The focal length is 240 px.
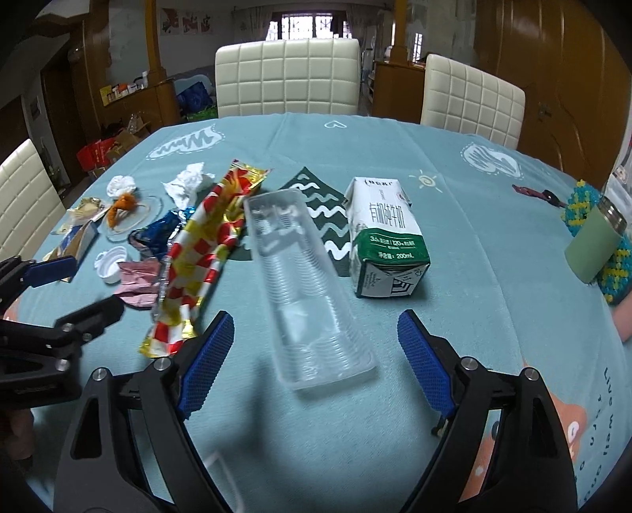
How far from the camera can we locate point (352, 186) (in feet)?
0.681

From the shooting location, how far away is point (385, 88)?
146.9cm

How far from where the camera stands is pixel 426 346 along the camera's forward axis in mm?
83

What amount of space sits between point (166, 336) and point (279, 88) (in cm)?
64.1

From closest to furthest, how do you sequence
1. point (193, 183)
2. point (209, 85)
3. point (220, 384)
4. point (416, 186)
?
point (220, 384)
point (193, 183)
point (416, 186)
point (209, 85)

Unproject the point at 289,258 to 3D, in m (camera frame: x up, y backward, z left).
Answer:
(-0.004, -0.194, 0.021)

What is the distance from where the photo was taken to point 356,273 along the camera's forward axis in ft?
0.514

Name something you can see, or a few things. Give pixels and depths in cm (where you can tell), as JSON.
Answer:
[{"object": "milk carton", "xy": [385, 237], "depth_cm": 15.5}, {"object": "clear plastic tray", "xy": [304, 284]}, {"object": "teal printed cloth", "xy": [454, 245], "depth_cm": 20.7}]

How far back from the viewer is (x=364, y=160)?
316 mm

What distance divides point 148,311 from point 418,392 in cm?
20.2

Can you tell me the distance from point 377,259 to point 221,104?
66.4 cm

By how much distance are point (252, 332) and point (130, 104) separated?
2611mm

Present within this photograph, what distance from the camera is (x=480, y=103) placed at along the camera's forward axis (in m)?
0.510

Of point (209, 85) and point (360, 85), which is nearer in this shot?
point (360, 85)

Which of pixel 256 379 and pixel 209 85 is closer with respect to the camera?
pixel 256 379

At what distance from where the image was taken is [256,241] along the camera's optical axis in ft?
0.679

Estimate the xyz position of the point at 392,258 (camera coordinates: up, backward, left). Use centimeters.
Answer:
(-0.3, -14.4, -4.7)

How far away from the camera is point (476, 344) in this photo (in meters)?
0.140
